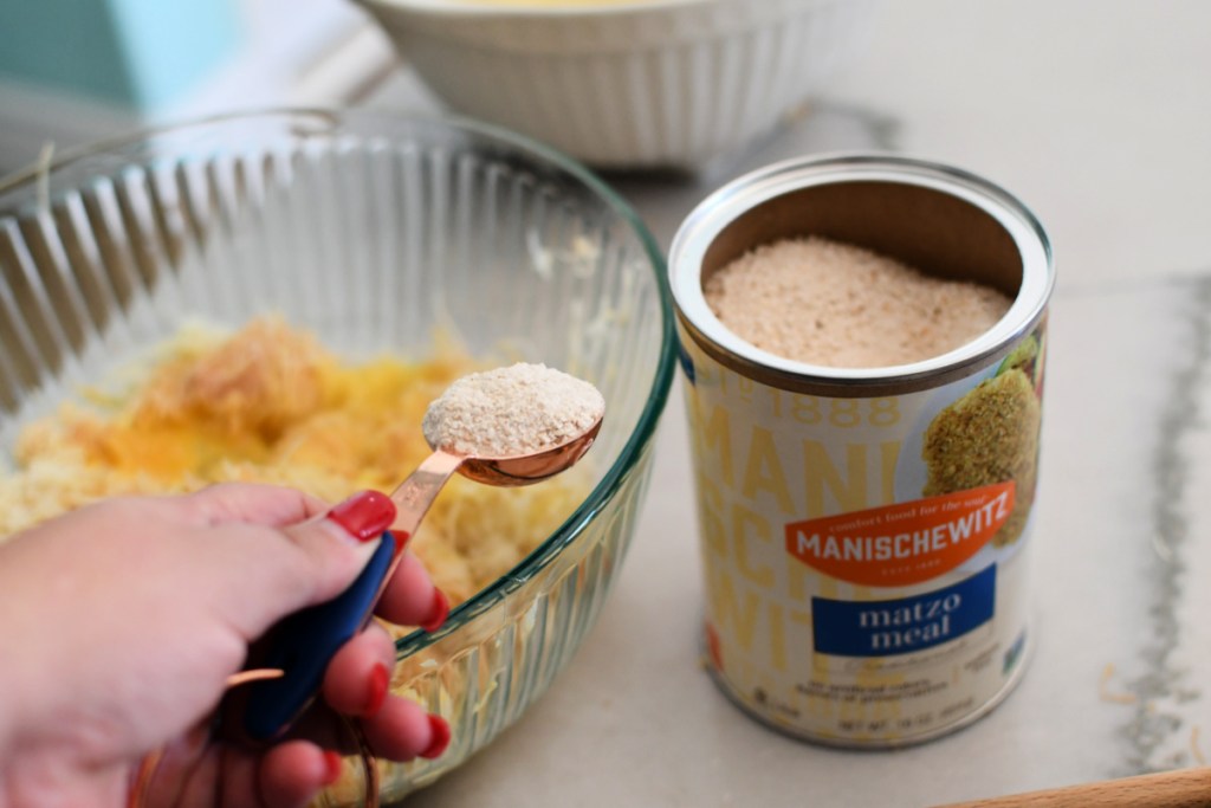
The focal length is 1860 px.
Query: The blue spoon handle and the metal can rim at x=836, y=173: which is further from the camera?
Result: the metal can rim
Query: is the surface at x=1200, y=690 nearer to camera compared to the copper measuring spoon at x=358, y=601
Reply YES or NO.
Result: NO
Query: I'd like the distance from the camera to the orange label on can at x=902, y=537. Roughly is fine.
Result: 491 mm
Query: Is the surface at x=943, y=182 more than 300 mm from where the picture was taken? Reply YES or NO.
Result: YES
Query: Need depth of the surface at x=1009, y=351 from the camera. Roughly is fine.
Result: 468 mm
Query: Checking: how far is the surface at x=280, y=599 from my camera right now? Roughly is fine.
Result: 423 mm
